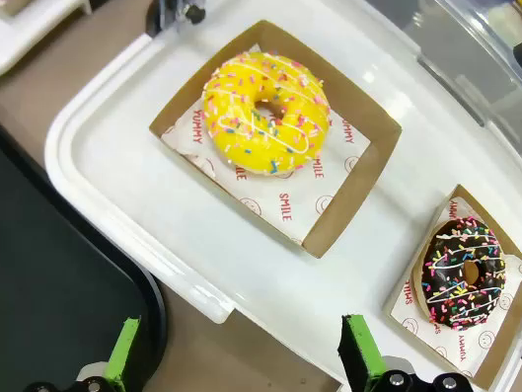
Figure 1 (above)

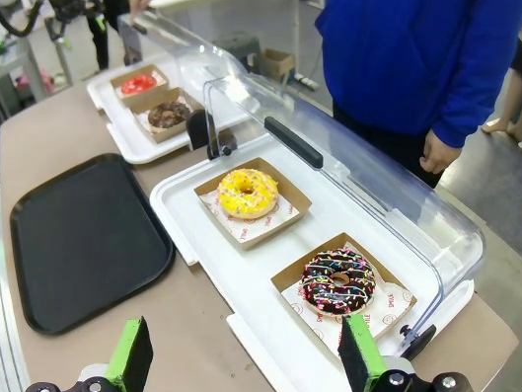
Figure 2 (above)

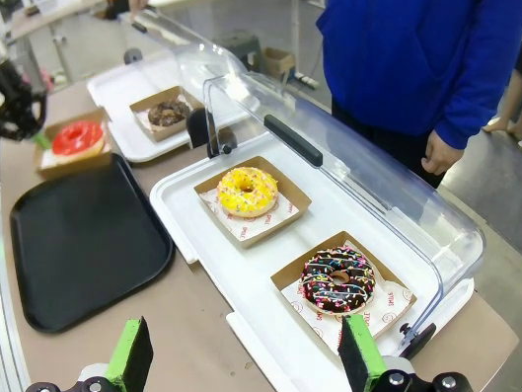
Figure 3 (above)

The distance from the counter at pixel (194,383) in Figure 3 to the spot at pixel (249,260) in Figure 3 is 186 millimeters.
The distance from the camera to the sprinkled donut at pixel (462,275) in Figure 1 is 242 millimeters.
